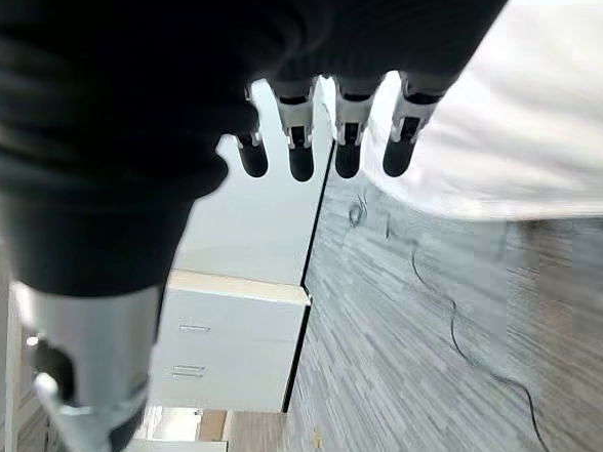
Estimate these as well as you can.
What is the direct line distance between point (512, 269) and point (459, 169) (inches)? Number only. 24.1
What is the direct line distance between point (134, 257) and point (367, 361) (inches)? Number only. 58.7
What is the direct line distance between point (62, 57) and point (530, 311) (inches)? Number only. 35.1
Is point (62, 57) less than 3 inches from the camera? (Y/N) Y
